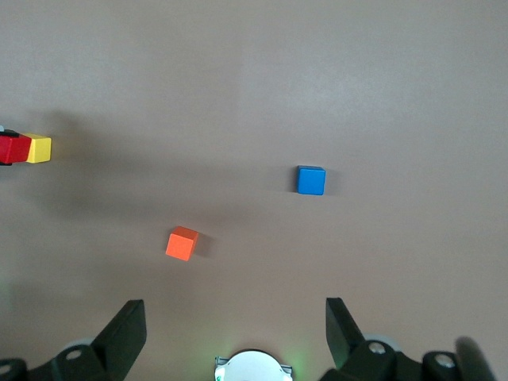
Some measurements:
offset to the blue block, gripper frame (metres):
right 0.121; up 0.039; forward 0.430
